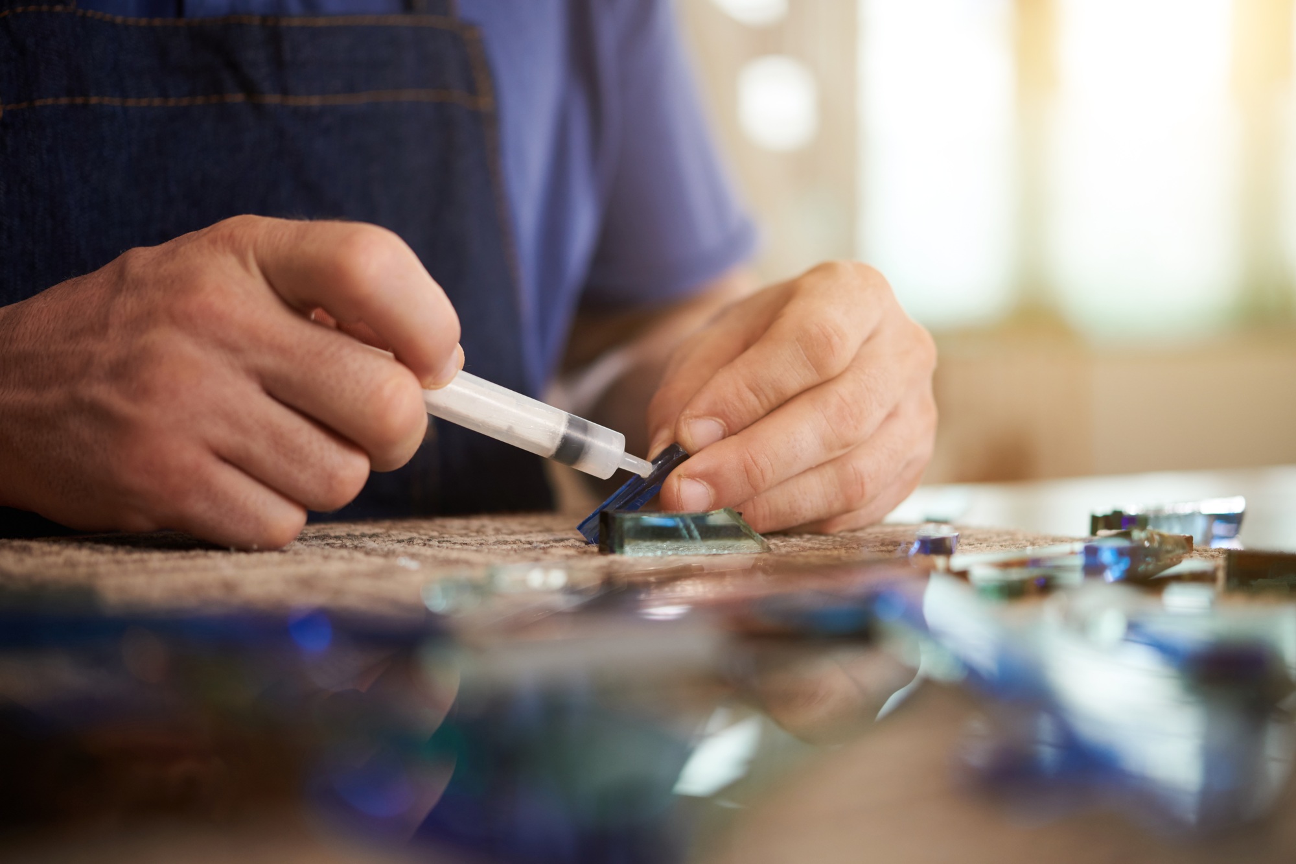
Question: What's your best estimate of how long the glass piece seen at x=678, y=533 is in cm?
Answer: 4

Question: How far are the blue glass piece seen at x=1180, y=520 and the glue syringe seen at x=531, y=427 from each other in cm?
Answer: 18

Question: How far away does the glass piece seen at x=678, y=533 sit from the point where this was shot in cm?
Answer: 28

